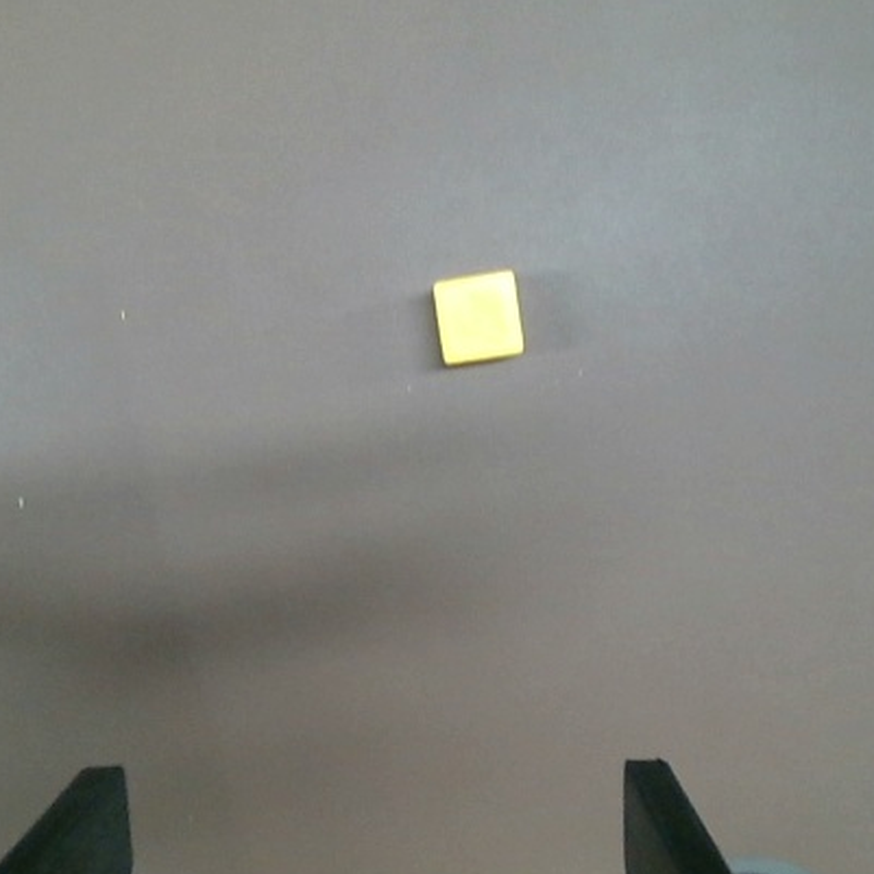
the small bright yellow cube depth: 54 centimeters.
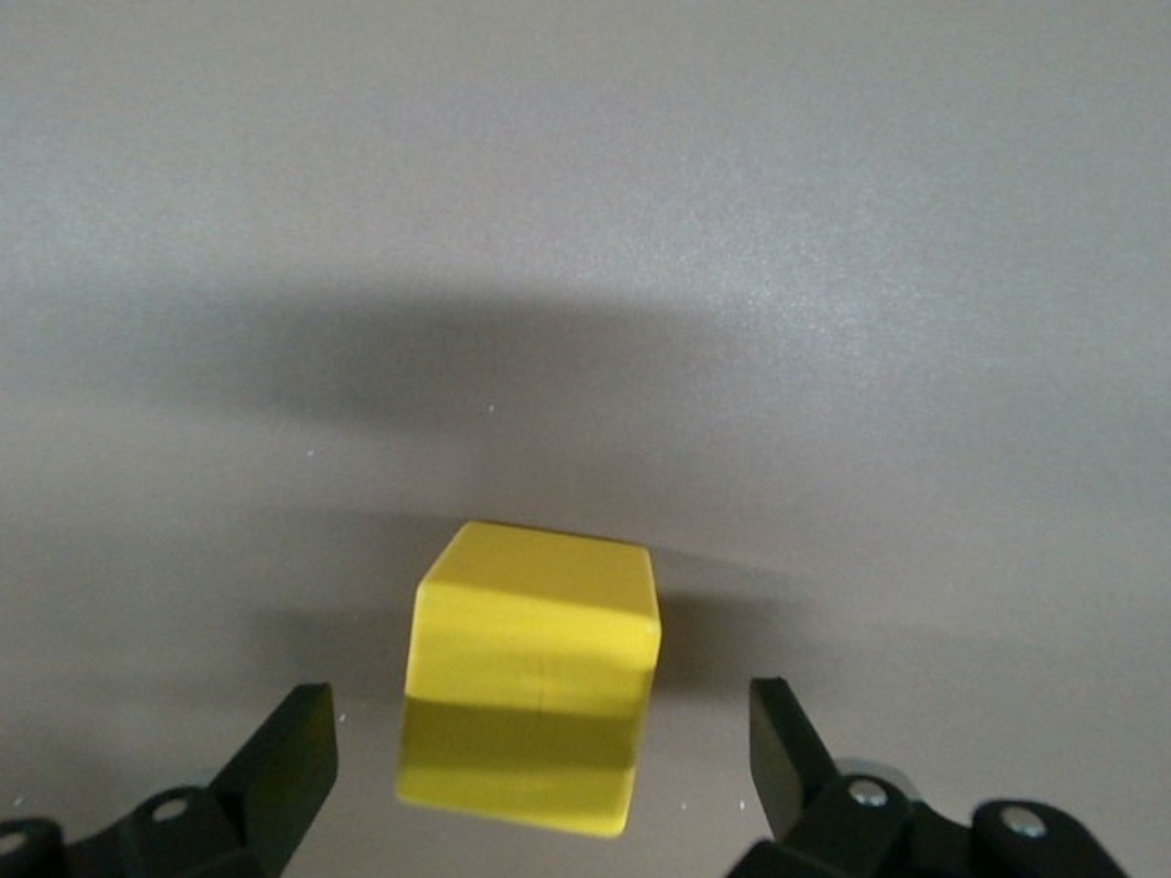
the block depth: 14 centimeters.
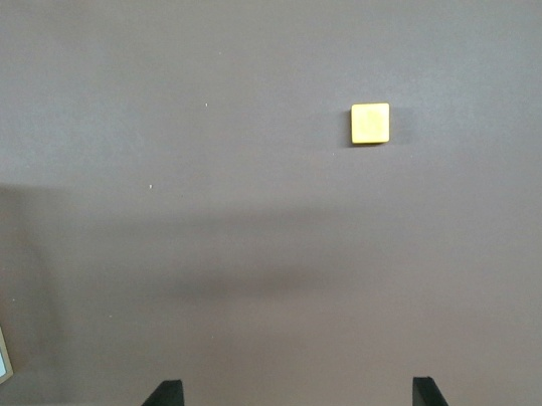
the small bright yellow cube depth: 54 centimeters.
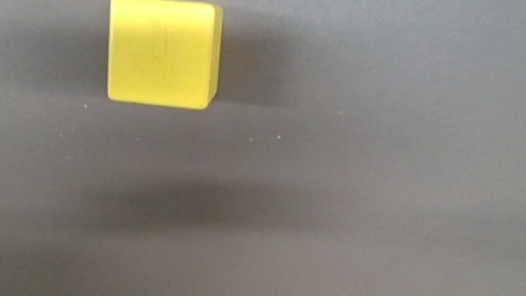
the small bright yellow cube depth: 24 centimeters.
